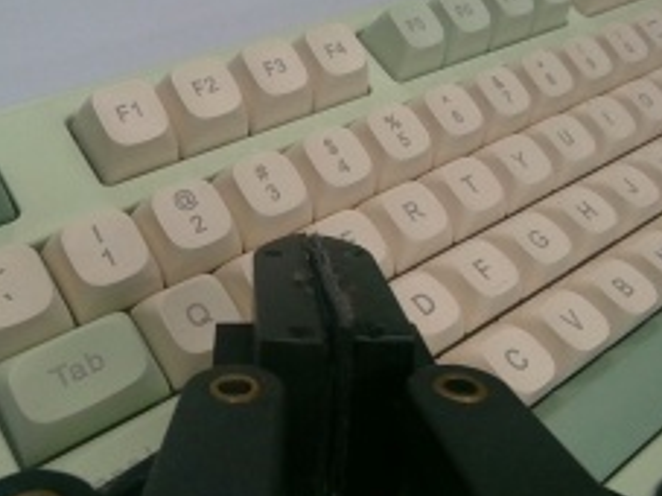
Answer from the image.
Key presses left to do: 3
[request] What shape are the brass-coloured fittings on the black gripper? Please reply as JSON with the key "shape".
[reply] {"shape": "ring"}
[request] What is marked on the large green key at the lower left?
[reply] It has the word "Tab" printed on it in grey letters.
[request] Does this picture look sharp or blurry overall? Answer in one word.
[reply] Blurry
[request] What depth would a depth sensor at the camera report for the surface at (211, 322)? No need to be exact.
[reply] ~11 centimeters
[request] I'm wondering how far the surface at (71, 319) is from the surface at (622, 112). No need to be exact.
[reply] ~16 centimeters
[request] I'd like the distance from the camera to the keyboard at pixel (529, 194). No need to be exact.
[reply] ~16 centimeters
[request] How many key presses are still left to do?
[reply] 3 key presses
